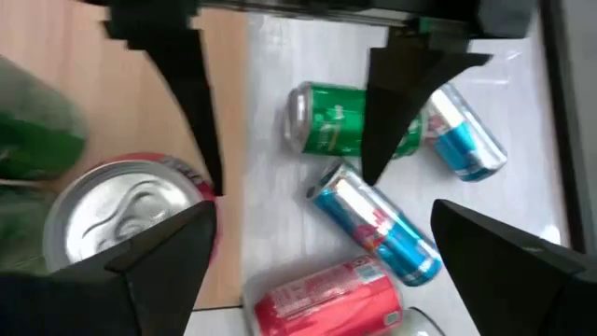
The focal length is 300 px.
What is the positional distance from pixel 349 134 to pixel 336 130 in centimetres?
1.3

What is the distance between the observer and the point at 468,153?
0.308 m

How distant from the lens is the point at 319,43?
32.9 centimetres

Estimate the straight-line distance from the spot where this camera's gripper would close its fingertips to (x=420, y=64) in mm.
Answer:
85

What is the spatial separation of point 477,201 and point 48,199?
41.2 centimetres

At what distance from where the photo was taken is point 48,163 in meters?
0.181

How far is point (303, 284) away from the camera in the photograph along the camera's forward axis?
0.849 feet

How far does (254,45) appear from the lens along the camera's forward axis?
31.0 cm

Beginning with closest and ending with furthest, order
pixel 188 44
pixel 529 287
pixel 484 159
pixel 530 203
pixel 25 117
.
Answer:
pixel 529 287, pixel 188 44, pixel 25 117, pixel 484 159, pixel 530 203

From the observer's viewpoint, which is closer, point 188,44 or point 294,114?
point 188,44

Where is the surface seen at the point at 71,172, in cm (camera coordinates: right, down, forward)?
(-16.0, 0.3, 21.3)

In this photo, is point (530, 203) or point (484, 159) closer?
point (484, 159)

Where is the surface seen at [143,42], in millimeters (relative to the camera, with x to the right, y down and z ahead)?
(-53, -43, 104)

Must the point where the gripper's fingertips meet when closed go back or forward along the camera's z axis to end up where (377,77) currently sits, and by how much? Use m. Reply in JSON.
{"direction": "forward", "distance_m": 0.058}

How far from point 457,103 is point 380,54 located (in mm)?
182

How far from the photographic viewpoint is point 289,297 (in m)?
0.246

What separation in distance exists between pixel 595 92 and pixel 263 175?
464 mm

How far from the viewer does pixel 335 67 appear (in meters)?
0.330

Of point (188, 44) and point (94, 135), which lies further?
point (94, 135)

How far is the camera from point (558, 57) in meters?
0.407

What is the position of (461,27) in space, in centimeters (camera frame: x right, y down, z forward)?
(7.2, -6.1, 13.1)

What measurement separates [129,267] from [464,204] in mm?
376

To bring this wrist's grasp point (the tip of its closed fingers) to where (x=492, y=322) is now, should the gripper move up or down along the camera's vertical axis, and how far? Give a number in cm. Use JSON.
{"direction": "down", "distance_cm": 2.4}

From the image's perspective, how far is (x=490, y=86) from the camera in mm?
386

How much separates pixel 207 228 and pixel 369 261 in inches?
8.28

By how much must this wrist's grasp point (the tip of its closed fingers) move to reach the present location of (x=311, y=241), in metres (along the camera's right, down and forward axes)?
(0.004, 0.055, 0.196)

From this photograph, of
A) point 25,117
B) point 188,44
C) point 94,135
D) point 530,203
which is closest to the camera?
point 188,44
